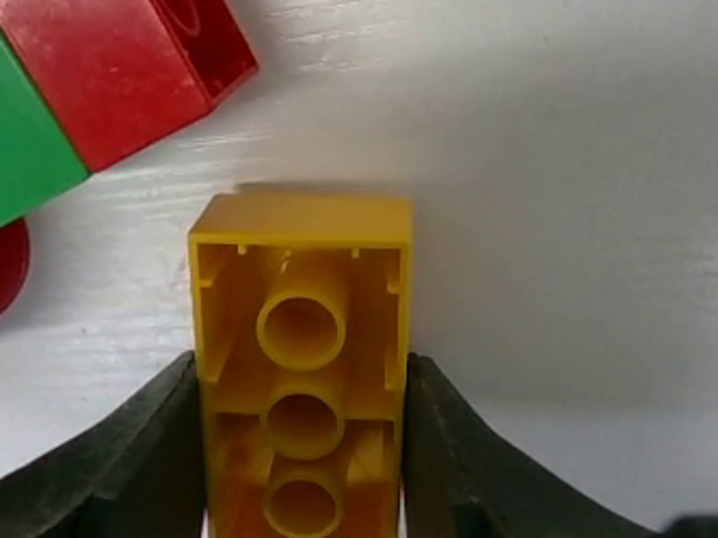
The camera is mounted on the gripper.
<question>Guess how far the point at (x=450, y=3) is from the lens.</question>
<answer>12.6 centimetres</answer>
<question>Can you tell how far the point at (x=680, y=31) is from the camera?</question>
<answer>12.5 centimetres</answer>
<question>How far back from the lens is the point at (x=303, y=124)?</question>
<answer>13.5 centimetres</answer>
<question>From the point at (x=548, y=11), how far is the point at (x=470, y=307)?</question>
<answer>4.9 centimetres</answer>
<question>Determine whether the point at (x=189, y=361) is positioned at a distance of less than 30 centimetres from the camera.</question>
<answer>Yes</answer>
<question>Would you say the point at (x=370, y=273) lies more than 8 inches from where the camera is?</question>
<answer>No</answer>
